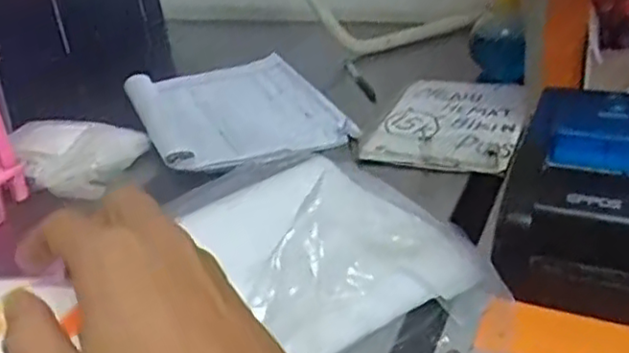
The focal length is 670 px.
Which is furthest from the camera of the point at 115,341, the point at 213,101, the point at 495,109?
the point at 213,101

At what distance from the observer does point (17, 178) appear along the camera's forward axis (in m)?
0.642

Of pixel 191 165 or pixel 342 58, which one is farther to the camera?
pixel 342 58

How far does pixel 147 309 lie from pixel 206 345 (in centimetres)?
2.4

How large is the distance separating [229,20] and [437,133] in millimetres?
541

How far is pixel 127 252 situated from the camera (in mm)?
244

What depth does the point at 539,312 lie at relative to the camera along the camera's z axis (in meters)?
0.491

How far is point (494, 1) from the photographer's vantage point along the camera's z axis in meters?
0.730

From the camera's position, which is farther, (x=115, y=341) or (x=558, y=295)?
(x=558, y=295)

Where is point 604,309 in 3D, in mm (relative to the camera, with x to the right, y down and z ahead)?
(199, 91, 463)

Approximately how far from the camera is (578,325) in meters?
0.486

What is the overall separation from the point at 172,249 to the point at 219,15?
3.027ft

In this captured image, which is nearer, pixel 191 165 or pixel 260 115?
pixel 191 165

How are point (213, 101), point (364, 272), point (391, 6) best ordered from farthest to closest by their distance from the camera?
point (391, 6) → point (213, 101) → point (364, 272)

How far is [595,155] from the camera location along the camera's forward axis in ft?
1.621

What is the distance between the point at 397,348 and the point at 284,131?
13.11 inches

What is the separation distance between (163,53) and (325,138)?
0.652m

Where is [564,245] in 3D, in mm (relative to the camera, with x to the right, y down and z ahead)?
(172, 47, 463)

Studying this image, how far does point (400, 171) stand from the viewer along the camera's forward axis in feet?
2.220

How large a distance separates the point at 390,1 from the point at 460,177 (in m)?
0.509

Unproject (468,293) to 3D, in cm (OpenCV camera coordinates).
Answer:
(11.0, 8.3, 48.1)

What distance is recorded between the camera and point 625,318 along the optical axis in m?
0.460

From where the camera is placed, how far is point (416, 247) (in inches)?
19.56
